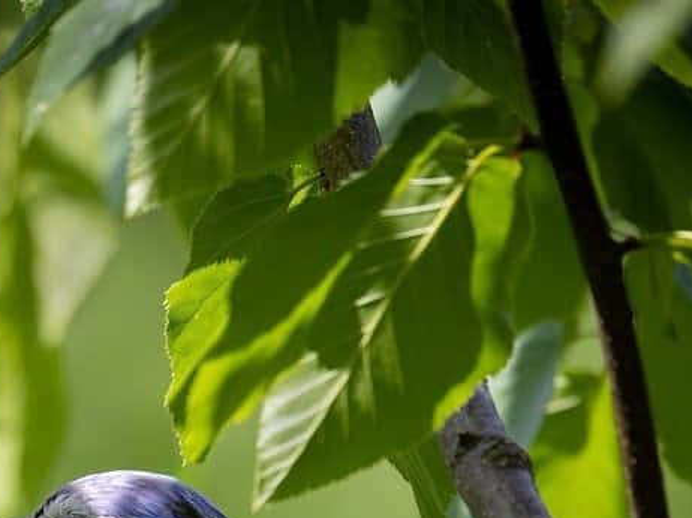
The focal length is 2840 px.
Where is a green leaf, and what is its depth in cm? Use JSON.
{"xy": [357, 313], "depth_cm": 74.7}
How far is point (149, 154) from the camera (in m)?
0.741
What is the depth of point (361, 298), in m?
0.748
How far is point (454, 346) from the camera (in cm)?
75.3
